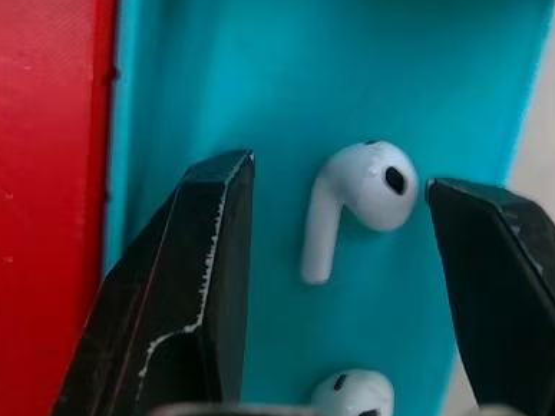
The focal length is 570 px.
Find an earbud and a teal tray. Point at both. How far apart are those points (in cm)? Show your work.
Earbud: pixel (356, 197), depth ≈ 10.0 cm
Teal tray: pixel (227, 40), depth ≈ 9.9 cm
Gap in the image plane ≈ 3.5 cm
Depth gap = 10.0 - 9.9 = 0.1 cm
Straight-line distance = √(gap in the image plane² + depth gap²) = √(3.5² + 0.1²) = 3.5 cm
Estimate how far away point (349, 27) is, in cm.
10.2
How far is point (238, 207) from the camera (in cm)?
8.0
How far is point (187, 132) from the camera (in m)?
0.102
